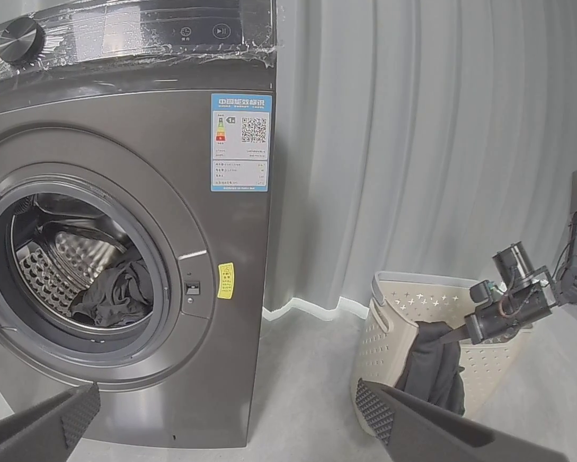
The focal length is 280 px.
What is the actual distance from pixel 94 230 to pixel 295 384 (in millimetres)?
707

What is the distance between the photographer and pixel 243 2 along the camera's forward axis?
0.24m

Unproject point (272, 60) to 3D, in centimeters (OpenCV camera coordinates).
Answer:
(-1.0, -18.2, 27.1)

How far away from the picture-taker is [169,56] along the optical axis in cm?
24.0

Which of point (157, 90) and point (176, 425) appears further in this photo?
point (176, 425)

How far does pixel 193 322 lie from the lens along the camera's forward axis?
37.3 cm

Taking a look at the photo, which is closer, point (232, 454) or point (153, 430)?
point (153, 430)

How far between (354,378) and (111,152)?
0.77m

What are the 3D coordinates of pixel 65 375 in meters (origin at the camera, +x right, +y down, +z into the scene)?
(-0.400, 0.271, 0.359)

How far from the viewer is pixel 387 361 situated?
544mm

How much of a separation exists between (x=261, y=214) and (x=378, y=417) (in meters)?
0.27

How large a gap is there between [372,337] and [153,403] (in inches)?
19.40

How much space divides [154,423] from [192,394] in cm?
13.7

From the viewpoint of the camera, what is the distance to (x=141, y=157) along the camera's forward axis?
279mm

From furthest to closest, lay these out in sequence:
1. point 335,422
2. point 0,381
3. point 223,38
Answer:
point 335,422
point 0,381
point 223,38

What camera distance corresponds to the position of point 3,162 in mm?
234

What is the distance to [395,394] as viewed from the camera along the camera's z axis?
0.09 metres

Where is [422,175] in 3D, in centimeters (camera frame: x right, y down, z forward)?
(51.8, -21.2, 103.5)

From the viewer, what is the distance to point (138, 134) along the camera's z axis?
267 millimetres

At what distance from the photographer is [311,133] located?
92.0 cm

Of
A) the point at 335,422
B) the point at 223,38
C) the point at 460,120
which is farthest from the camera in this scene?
the point at 460,120

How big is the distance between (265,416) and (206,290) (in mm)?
492
